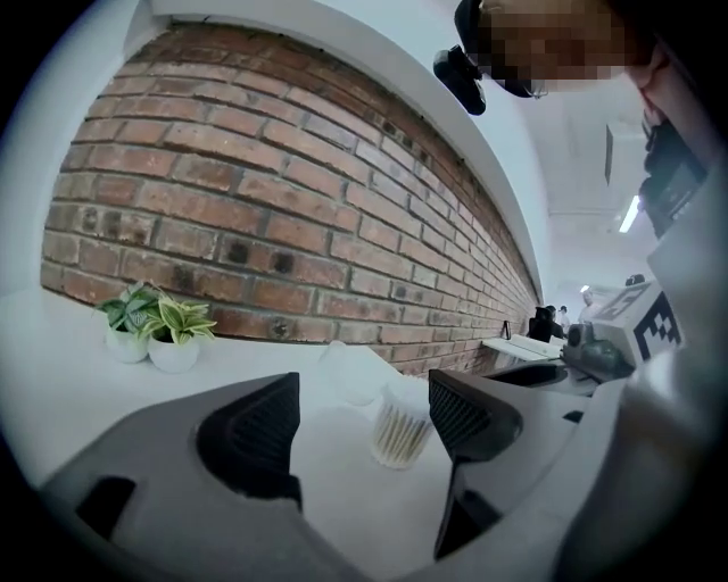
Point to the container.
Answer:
(402, 433)

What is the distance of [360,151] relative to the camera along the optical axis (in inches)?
12.63

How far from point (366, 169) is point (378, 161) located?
0.145 ft

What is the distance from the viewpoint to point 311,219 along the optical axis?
0.971 ft

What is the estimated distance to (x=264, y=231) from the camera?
0.845 feet

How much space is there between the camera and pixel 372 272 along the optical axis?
1.260ft

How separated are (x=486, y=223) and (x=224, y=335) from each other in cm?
100.9

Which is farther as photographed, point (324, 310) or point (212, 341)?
point (324, 310)

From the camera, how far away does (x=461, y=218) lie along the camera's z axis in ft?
1.826

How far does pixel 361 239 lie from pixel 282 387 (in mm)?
328

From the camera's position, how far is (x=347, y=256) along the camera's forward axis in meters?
0.346

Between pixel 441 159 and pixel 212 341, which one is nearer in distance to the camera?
pixel 212 341

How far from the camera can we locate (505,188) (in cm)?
52.0

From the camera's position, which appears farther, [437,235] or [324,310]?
[437,235]

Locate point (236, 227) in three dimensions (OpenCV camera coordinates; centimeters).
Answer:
(-20.6, -10.0, 23.2)

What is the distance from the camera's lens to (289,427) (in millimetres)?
68

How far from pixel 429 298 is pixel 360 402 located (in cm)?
38.9

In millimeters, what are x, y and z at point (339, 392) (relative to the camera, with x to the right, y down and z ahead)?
(-33, 145, 218)
